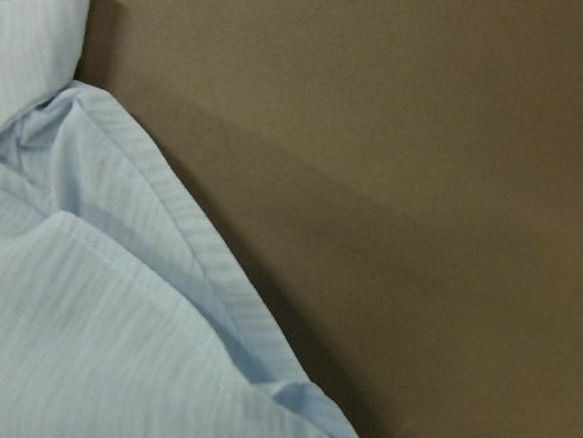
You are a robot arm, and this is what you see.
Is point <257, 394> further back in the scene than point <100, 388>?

nope

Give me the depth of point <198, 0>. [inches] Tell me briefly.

About 8.5 inches.

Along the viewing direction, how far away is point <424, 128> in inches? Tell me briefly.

It's about 7.7 inches away.

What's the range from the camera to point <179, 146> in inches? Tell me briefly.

Around 8.5 inches.

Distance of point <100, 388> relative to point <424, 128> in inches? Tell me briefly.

I get 5.5 inches.

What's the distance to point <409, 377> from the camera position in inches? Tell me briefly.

Point <409, 377> sits about 7.7 inches away.

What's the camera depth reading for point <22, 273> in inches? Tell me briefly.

About 8.5 inches.

